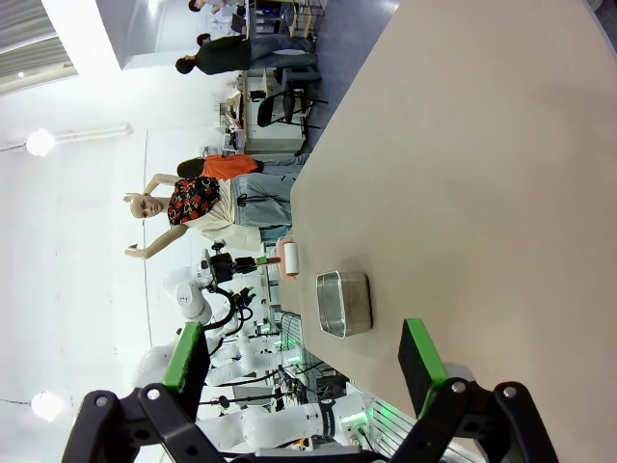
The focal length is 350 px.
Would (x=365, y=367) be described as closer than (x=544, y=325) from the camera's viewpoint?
No

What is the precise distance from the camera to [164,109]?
4359mm

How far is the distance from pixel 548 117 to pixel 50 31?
5.045m

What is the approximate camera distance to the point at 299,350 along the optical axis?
220.9 cm

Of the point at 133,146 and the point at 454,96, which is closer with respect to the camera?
the point at 454,96

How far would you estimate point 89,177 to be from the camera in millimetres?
4331

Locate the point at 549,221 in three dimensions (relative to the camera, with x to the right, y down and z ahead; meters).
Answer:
(0.198, -0.013, 0.243)

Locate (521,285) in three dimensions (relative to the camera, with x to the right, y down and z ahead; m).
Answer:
(0.193, 0.045, 0.277)

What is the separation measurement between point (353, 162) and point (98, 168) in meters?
4.955

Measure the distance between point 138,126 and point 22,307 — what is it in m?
3.210

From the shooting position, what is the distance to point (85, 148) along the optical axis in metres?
4.354

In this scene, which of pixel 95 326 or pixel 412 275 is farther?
pixel 95 326

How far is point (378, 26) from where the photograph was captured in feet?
7.239

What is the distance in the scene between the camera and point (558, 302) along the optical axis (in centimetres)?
23.3

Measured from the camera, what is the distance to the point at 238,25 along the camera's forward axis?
3720 mm

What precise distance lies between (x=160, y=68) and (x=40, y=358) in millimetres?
4350

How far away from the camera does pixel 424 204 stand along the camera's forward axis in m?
0.433
